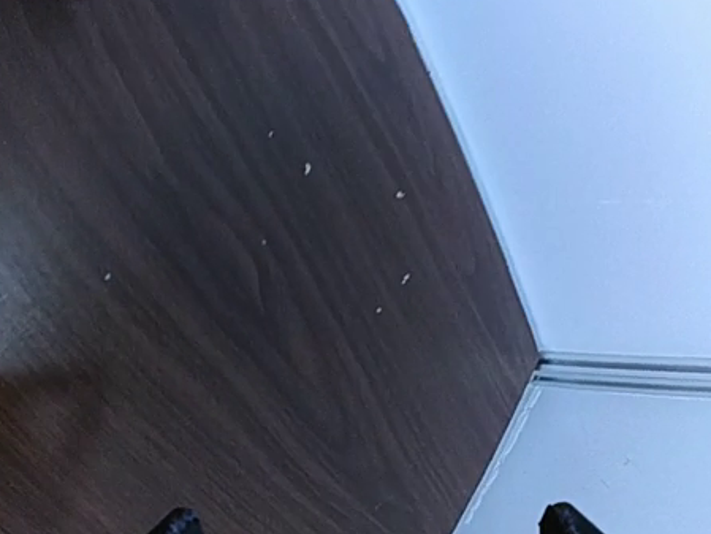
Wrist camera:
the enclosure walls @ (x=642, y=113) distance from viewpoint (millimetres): 366
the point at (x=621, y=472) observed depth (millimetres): 450
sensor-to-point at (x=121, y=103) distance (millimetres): 225
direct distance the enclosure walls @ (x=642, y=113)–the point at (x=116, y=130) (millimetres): 366
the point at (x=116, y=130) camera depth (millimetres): 224
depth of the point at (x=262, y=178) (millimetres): 287
